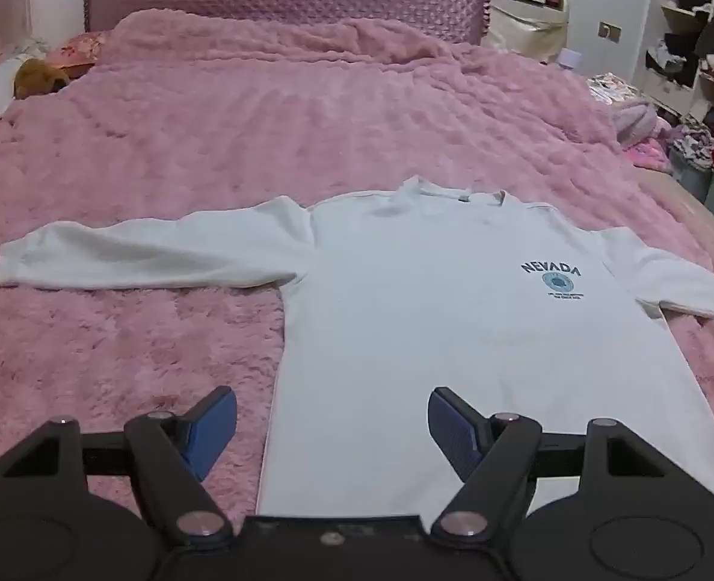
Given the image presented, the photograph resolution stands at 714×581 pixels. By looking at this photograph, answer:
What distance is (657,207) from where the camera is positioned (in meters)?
0.61

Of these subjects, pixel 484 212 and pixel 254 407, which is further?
pixel 484 212

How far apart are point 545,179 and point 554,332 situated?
363 mm

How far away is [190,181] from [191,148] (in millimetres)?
144

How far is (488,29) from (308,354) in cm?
169.3

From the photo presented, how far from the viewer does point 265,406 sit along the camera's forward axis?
14.61 inches

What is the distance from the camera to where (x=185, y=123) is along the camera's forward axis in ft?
2.85

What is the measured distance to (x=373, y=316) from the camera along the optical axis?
1.437ft

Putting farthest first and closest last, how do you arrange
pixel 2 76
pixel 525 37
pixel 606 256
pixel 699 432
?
pixel 525 37 > pixel 2 76 > pixel 606 256 > pixel 699 432

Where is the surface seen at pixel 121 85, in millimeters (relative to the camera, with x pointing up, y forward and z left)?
(658, 1189, 744)

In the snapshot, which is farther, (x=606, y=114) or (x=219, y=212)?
(x=606, y=114)

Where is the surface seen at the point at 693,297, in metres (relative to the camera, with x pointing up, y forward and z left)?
(-0.008, 0.437, -0.411)

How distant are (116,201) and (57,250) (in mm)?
141

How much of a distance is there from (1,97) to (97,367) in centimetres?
147.4

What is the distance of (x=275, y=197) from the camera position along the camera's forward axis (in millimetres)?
626

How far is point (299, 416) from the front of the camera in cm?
35.2

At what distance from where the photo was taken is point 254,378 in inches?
15.53

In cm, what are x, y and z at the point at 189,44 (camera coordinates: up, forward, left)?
(95.9, 148.2, 63.8)

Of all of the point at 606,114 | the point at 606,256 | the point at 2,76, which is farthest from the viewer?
the point at 2,76

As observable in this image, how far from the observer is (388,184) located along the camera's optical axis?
0.66 meters

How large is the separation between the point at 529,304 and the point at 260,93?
0.84 m

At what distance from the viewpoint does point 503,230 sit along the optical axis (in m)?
0.56

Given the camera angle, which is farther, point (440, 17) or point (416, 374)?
point (440, 17)
